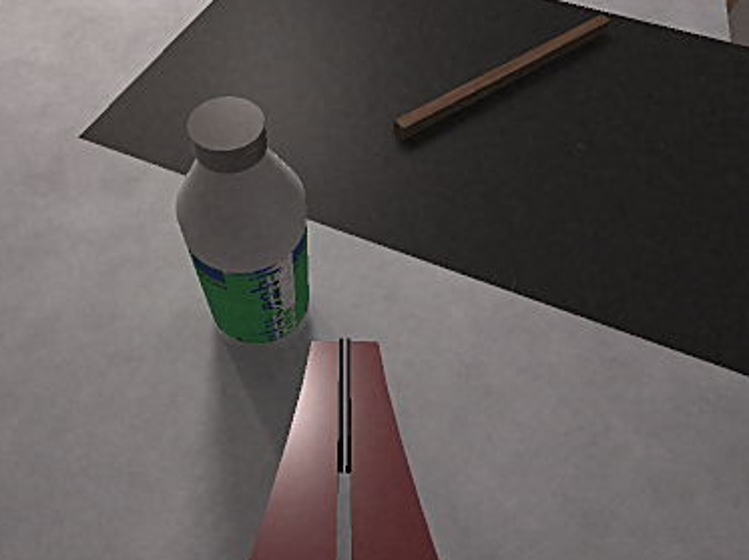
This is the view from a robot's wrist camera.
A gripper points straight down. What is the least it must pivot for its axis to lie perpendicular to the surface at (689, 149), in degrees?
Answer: 0°
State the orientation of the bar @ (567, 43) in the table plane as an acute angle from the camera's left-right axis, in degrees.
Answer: 38°
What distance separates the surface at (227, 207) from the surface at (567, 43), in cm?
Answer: 40.0 cm
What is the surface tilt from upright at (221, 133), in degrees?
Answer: 90°
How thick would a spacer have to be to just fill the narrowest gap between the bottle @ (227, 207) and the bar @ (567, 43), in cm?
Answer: 15.0 cm
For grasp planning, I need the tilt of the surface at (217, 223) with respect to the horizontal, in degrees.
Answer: 62°
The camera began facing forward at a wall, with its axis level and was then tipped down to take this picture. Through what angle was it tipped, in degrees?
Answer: 60°
